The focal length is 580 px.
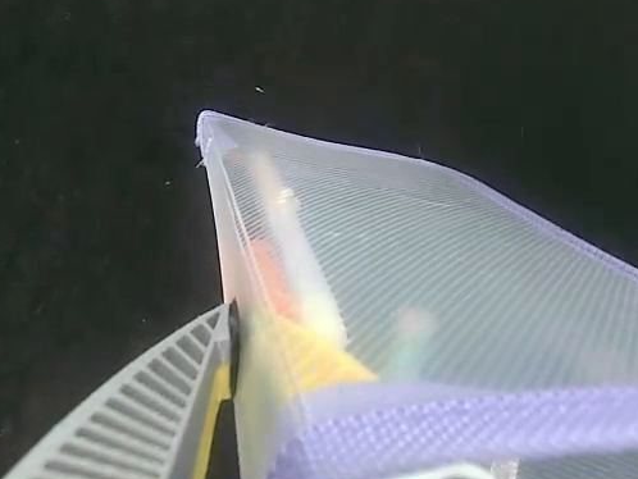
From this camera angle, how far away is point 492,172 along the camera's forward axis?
296mm

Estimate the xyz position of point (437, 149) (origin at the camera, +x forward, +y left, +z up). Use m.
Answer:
(0.289, -0.059, 0.045)

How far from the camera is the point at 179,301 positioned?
27.3 centimetres

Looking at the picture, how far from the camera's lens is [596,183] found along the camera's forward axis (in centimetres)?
30.8

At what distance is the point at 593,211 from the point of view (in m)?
0.31

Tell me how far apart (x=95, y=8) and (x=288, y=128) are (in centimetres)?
10.0

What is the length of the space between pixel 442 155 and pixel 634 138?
106mm

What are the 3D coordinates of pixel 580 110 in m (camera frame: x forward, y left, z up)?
(0.302, -0.134, 0.066)

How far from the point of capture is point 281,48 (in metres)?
0.27

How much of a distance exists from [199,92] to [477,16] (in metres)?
0.14

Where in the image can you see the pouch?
[459, 293]

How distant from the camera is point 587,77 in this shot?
301mm

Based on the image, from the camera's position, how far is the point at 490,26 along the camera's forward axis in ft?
0.94

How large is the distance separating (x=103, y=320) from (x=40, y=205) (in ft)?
0.19

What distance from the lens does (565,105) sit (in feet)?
0.98
